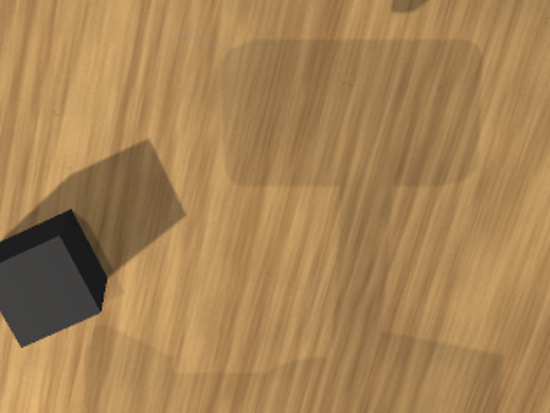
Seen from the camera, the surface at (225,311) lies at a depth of 9.5 in.
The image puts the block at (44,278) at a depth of 7.9 in.
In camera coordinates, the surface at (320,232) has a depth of 9.4 in.
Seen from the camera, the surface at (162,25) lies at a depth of 8.3 in.
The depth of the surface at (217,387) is 9.8 in.
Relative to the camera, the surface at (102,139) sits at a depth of 8.6 in.
